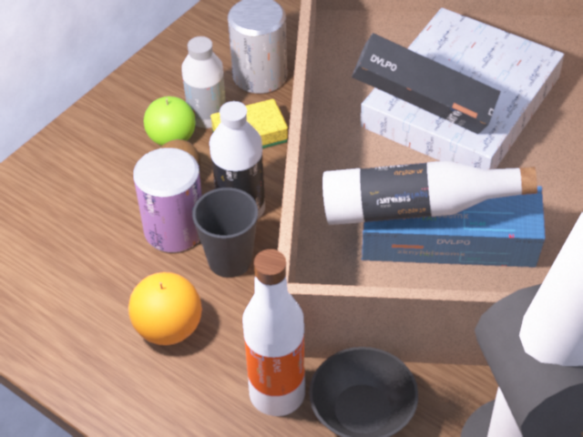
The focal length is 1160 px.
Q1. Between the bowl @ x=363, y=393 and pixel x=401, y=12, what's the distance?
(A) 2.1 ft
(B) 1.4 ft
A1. A

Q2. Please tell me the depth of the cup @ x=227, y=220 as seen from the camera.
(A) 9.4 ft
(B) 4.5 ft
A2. B

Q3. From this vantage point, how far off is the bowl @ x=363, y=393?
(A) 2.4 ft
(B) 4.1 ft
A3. B

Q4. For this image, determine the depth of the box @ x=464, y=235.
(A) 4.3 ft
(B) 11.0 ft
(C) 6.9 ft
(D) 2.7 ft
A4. A

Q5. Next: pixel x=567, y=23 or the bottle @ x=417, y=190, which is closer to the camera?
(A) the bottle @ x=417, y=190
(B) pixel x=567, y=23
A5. A

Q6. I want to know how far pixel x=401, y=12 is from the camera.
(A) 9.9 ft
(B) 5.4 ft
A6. B

